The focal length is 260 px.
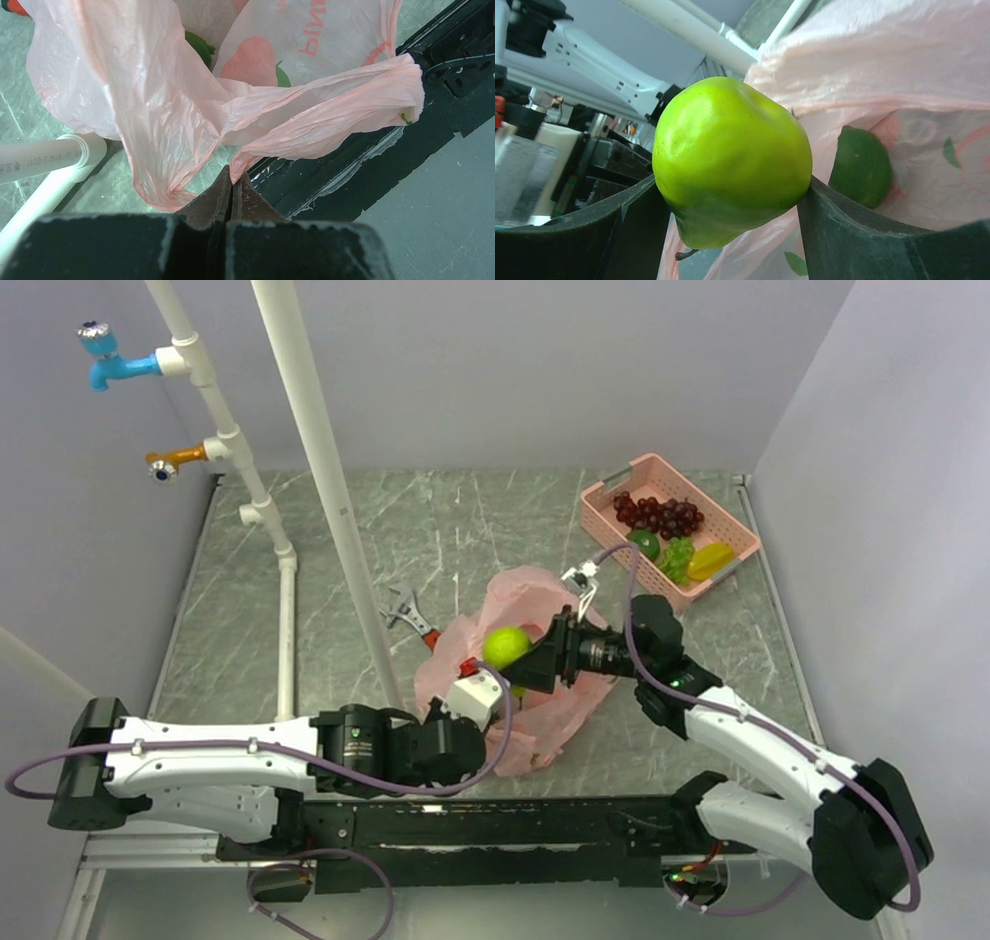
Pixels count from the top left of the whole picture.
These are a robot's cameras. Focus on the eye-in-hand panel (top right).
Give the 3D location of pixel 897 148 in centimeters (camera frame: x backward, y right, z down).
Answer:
(-26.5, 15.9, 0.8)

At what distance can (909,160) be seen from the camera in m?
0.26

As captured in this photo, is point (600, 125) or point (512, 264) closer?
point (512, 264)

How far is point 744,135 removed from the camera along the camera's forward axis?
3.77 inches

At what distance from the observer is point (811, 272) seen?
0.369 ft

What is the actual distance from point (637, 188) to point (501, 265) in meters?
0.06

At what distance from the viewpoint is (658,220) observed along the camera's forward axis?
0.388ft

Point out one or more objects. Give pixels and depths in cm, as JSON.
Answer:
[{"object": "dark green round fruit", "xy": [861, 166], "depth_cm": 24.7}, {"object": "apple", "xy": [733, 159], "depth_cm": 9.4}]

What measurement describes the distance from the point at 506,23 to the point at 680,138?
410 mm

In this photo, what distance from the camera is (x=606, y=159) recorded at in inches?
7.43

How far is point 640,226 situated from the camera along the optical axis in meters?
0.10

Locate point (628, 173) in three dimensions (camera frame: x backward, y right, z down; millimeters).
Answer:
(-203, -89, 26)

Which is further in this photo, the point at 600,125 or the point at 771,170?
the point at 600,125

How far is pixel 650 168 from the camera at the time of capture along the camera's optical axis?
219mm

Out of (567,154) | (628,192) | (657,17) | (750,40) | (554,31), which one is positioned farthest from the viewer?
(750,40)

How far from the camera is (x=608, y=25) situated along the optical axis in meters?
0.63

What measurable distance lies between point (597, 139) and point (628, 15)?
557 millimetres

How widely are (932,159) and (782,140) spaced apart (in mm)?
214
